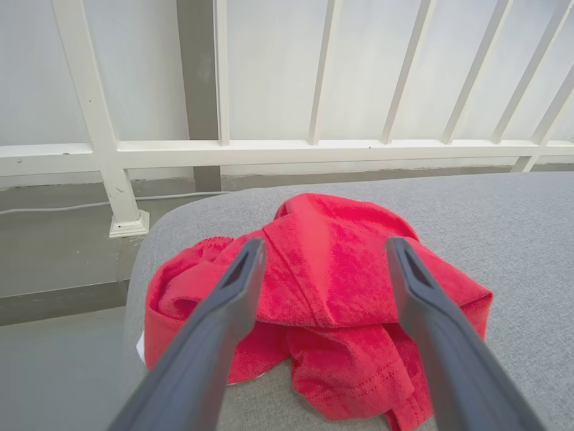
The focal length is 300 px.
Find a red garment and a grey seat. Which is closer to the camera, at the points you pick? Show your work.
Red garment: at (327, 325), depth ≈ 15.6 cm
Grey seat: at (558, 236), depth ≈ 33.3 cm
Compare the depths: 15.6 < 33.3
Closer: red garment
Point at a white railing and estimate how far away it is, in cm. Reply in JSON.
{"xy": [108, 156], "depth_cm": 53.0}
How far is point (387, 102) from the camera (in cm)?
95.0
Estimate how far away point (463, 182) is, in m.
0.405
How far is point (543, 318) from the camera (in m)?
0.239
